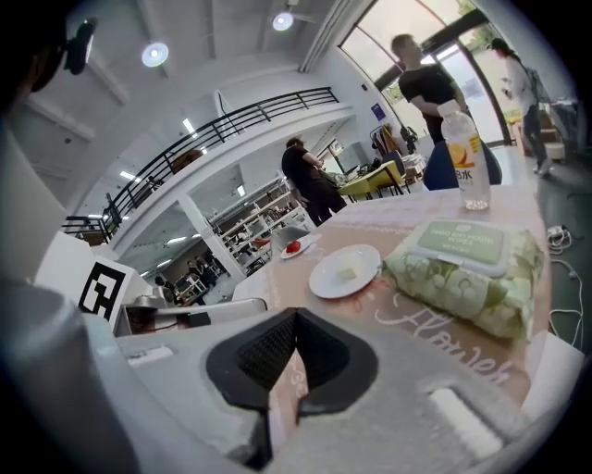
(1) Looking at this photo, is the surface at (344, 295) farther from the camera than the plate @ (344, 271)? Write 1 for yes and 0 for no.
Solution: 0
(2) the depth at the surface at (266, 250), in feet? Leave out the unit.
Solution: 10.5
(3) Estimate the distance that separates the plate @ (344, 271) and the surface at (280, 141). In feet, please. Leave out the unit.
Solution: 11.8
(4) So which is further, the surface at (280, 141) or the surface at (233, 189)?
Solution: surface at (233, 189)
